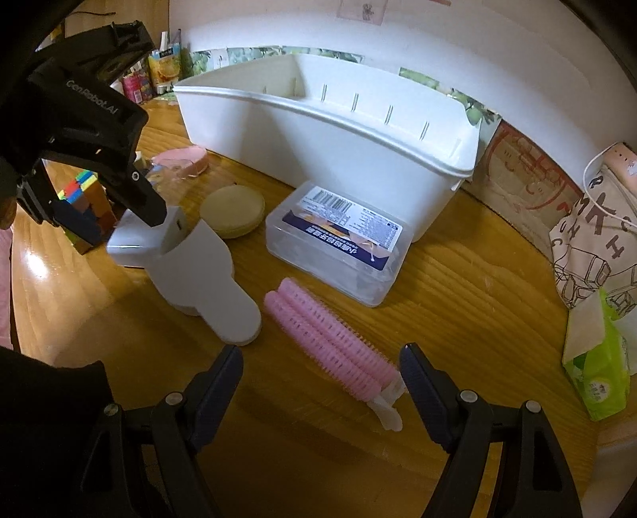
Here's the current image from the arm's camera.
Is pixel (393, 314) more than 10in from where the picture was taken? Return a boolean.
False

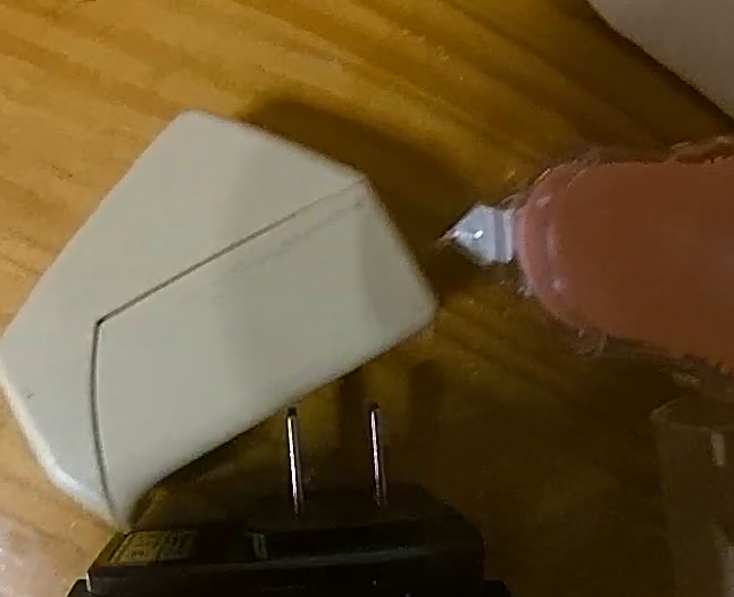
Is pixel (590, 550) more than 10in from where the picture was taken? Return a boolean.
False

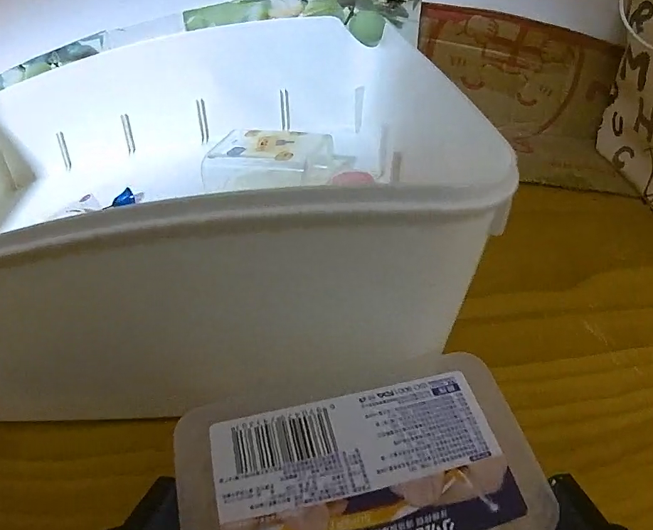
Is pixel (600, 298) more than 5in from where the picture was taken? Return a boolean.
True

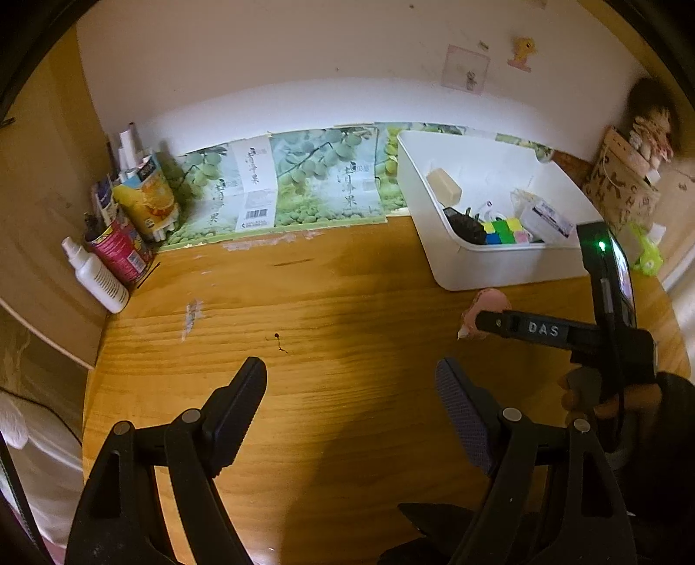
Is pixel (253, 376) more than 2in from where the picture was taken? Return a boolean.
True

